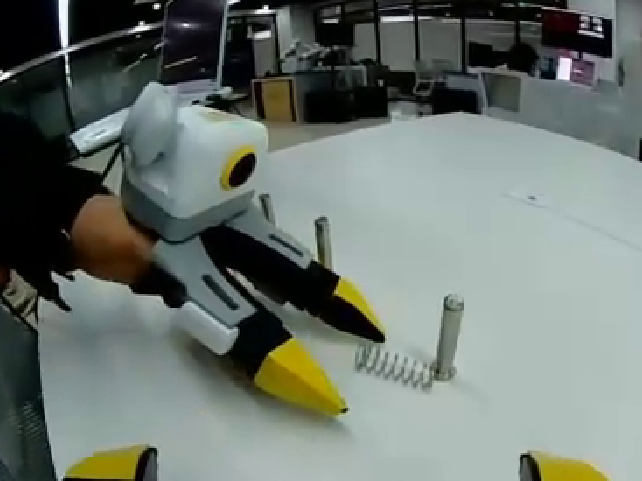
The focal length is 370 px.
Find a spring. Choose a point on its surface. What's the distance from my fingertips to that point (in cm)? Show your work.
Where the fingertips would meet: at (341, 466), depth ≈ 12.5 cm
Spring: at (380, 362), depth ≈ 24.0 cm
Forward = object depth - fingertip depth = 24.0 - 12.5 = 11.5 cm
Right of the fingertips ≈ 2.9 cm
Down from the fingertips ≈ -1.9 cm
Distance = √(forward² + right² + down²) = √(11.5² + 2.9² + (-1.9)²) = 12.0 cm
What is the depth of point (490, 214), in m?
0.412
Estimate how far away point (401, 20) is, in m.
4.695
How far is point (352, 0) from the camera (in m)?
4.782
